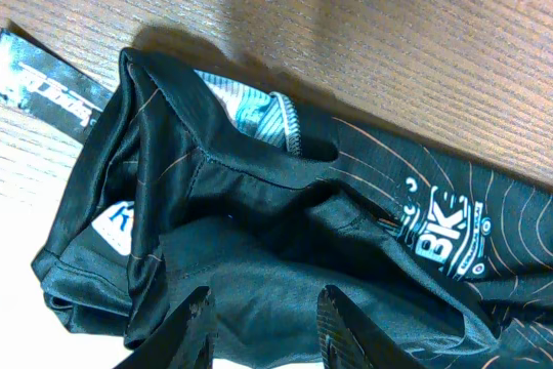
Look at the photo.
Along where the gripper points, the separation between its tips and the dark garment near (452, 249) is 6.9 cm.
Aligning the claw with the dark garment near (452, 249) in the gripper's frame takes 9.7 cm right and 3.4 cm down.
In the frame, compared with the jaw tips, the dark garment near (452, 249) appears higher.
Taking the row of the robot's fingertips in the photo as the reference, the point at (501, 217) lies above it.
